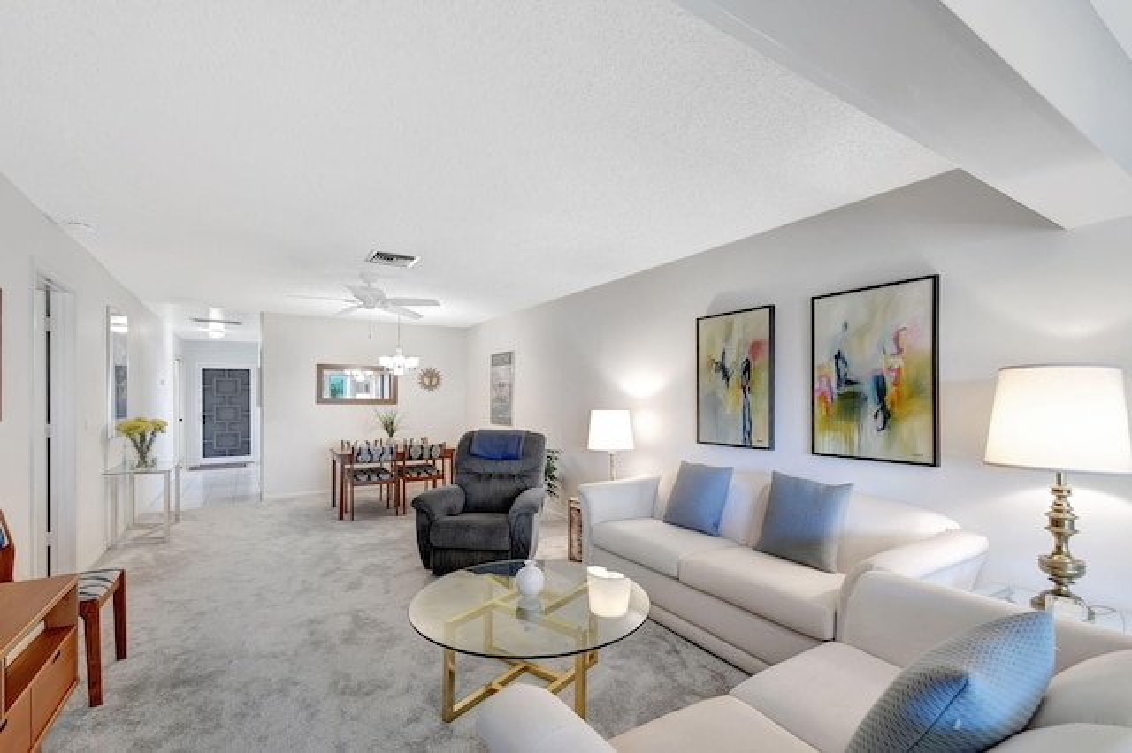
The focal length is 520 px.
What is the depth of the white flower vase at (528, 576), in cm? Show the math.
Edges: (530, 559), (530, 597)
Real size: about 16.7 cm
Size in the image = 597 - 559 = 38 px
Distance = focal length * real size / size in the image = 520 * 16.7 / 38 = 228.5 cm
